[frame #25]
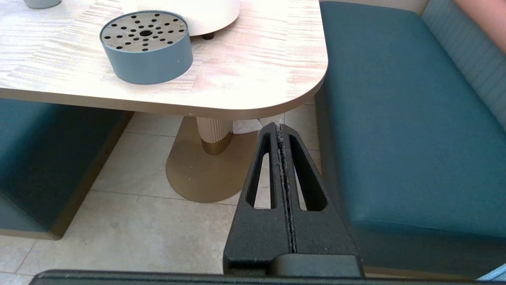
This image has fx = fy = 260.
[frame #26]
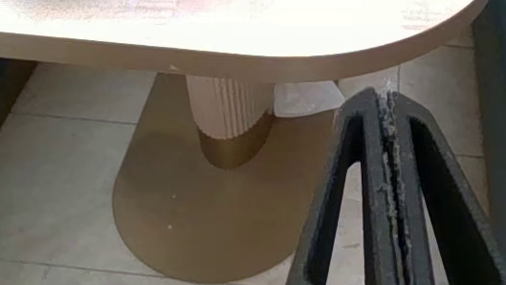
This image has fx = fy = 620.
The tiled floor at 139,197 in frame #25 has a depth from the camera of 101.9 cm.
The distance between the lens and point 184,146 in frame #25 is 121.7 cm.
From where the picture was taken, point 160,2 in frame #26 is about 36.8 cm away.
